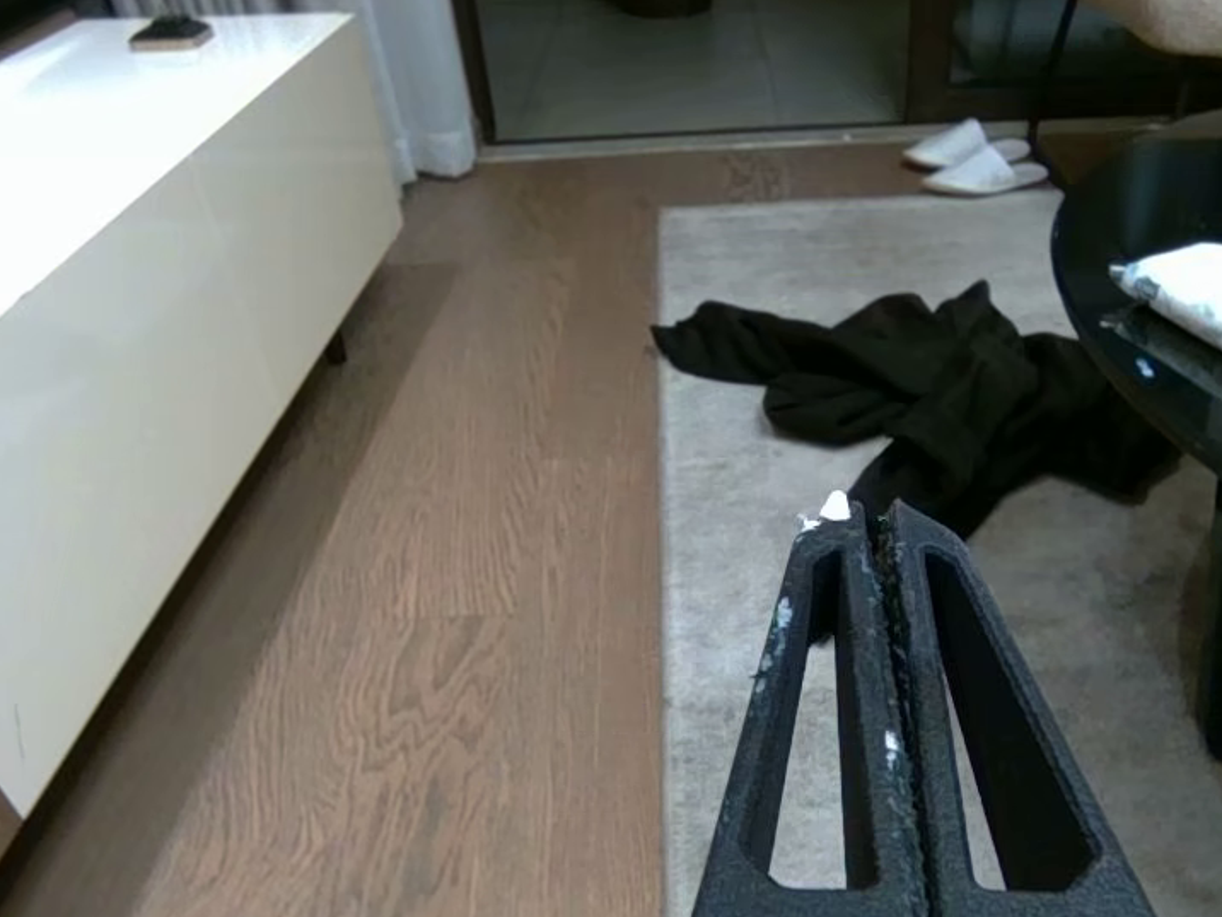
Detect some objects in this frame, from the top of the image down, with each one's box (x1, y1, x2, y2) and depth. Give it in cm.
1. white slipper: [903, 120, 1029, 171]; 220.8 cm
2. white slipper: [923, 147, 1050, 196]; 210.4 cm
3. black cloth: [652, 282, 1176, 536]; 129.2 cm

